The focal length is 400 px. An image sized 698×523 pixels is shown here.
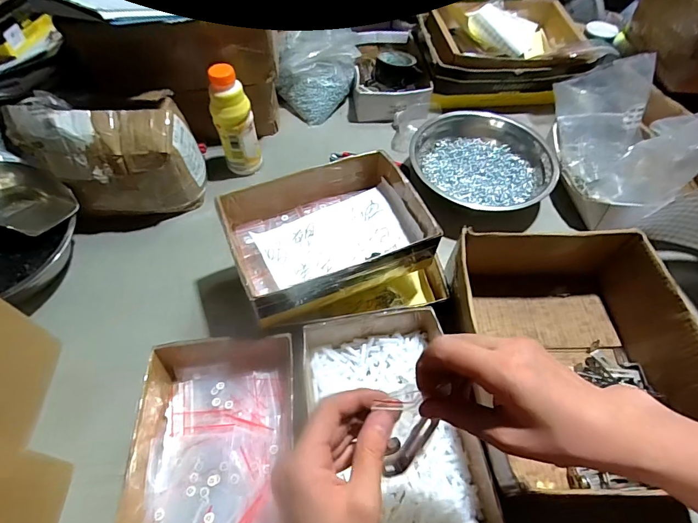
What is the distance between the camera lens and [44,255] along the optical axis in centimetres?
57.5

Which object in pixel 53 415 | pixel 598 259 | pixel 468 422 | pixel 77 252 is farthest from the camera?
pixel 77 252

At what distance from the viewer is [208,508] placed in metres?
0.43

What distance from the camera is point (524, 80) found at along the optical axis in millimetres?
792

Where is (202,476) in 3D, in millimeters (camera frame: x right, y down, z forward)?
(-164, 240, 448)

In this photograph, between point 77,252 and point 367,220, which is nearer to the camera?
point 367,220

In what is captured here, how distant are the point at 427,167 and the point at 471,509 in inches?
20.75

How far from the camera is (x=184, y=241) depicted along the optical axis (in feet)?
2.16

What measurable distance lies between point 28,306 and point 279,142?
1.638 ft

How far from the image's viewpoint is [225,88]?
0.62m

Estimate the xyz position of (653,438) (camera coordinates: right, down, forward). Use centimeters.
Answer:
(19.0, 11.1, 25.1)

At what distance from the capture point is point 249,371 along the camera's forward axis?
21.00 inches

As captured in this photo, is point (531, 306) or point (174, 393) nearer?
point (174, 393)

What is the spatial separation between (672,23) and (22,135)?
1015mm

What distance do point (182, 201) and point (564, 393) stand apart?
62.9cm

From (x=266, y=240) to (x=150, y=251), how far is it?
0.789 ft

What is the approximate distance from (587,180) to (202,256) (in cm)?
66.0

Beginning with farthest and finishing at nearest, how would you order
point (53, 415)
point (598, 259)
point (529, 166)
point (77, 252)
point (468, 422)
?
1. point (529, 166)
2. point (77, 252)
3. point (598, 259)
4. point (53, 415)
5. point (468, 422)

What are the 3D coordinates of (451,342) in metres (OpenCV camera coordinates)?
(0.071, 0.057, 0.279)

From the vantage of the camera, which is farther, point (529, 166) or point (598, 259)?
point (529, 166)

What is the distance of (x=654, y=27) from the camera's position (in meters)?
0.71

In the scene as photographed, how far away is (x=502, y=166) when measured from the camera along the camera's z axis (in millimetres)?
746

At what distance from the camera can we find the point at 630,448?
0.25 m
